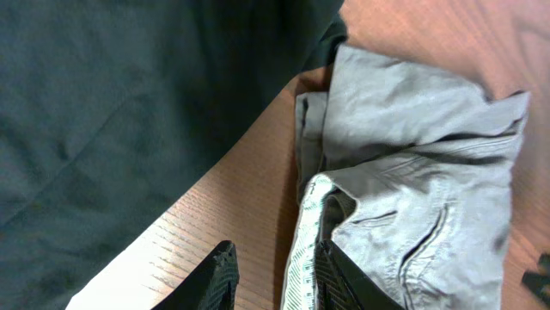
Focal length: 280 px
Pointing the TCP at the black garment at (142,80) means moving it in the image up.
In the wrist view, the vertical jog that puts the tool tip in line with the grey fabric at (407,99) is 0.3in up.
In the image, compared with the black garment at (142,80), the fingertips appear lower.
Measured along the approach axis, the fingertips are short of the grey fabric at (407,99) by 7.1in.
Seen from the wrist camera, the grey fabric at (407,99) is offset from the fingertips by 4.7in right.
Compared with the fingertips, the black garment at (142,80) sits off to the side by 3.5in left.
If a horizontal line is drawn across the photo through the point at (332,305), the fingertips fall above it.
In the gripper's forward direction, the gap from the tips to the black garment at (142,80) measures 4.6in.
